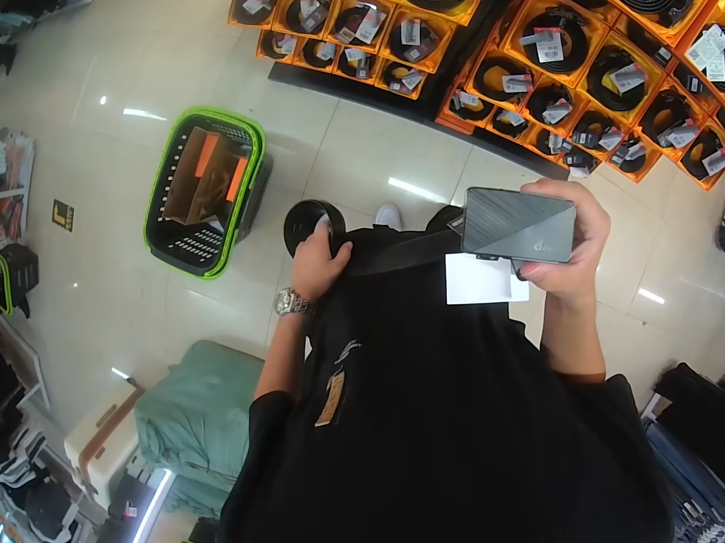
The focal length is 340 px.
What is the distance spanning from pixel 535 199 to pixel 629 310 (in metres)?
1.938

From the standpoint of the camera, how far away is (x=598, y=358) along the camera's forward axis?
12.38 inches

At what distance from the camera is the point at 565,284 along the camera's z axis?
0.614 feet

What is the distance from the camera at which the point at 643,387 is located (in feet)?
5.245

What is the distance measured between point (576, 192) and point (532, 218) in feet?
0.134

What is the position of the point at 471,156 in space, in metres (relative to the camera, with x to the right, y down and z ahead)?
(0.466, -0.519, 1.373)

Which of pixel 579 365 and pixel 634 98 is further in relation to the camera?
pixel 634 98

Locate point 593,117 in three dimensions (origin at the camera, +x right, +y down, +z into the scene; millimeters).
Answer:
(599, -435, 673)

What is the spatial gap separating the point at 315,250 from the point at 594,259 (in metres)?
0.394

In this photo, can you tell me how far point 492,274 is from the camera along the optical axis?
268mm

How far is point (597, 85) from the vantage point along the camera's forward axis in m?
0.430

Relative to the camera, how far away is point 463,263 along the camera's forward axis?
282 millimetres

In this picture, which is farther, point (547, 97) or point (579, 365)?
point (547, 97)

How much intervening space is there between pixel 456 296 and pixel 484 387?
265 mm

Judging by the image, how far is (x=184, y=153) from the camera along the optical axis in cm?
91.4

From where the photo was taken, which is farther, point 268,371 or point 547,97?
point 547,97

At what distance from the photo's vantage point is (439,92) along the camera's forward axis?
1.113 m

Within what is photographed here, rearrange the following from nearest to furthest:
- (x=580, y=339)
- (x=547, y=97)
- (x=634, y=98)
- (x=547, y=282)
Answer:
(x=547, y=282)
(x=580, y=339)
(x=634, y=98)
(x=547, y=97)

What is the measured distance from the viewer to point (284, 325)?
471mm

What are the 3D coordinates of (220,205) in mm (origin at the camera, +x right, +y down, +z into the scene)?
(-513, -230, 1100)

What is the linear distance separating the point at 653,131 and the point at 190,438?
1.814 metres

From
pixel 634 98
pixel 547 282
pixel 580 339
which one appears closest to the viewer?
pixel 547 282

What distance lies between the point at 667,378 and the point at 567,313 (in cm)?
239.7
